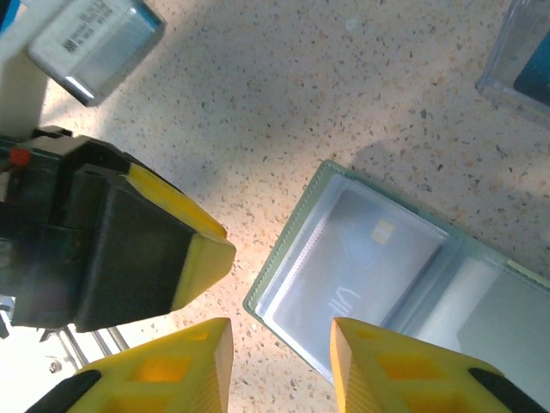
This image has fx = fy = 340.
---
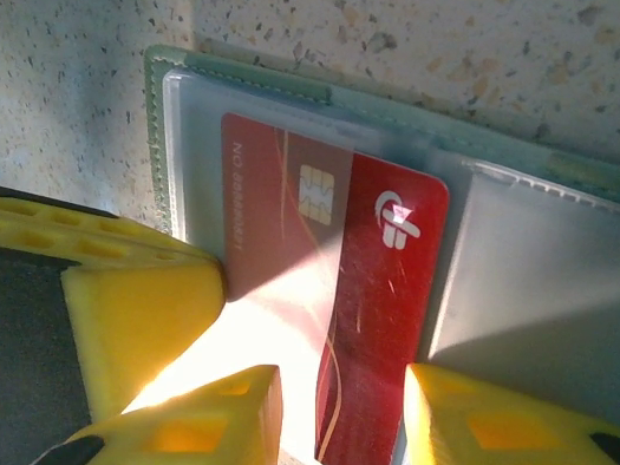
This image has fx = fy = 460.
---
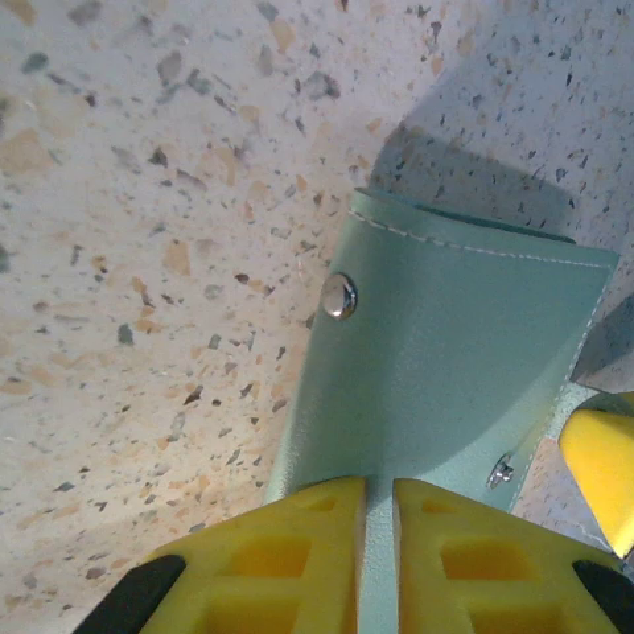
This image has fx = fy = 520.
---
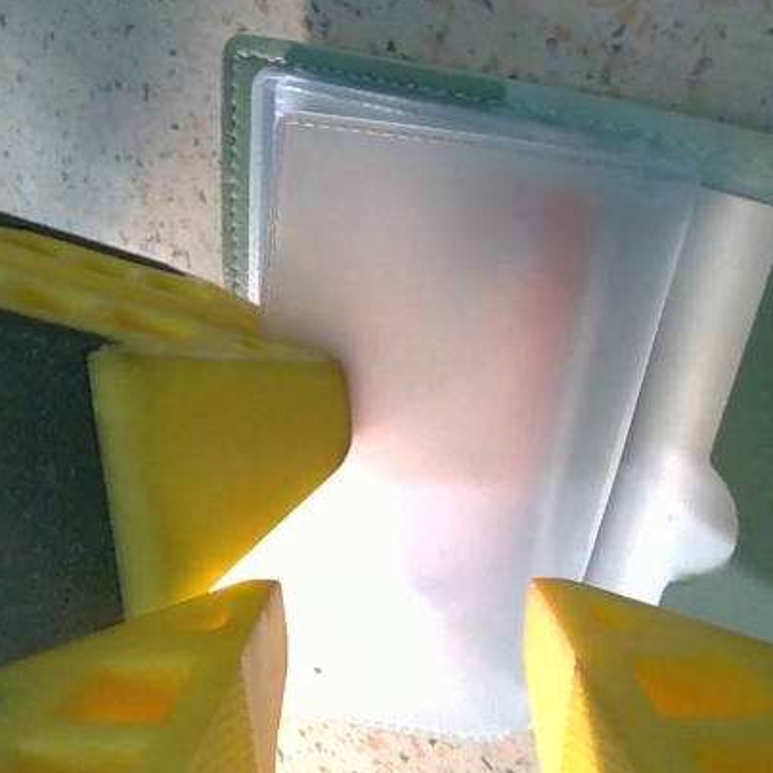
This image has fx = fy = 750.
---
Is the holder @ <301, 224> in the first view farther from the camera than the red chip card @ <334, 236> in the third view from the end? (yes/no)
yes
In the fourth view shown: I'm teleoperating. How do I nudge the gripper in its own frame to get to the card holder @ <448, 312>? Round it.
right: 1 centimeter, up: 3 centimeters, forward: 2 centimeters
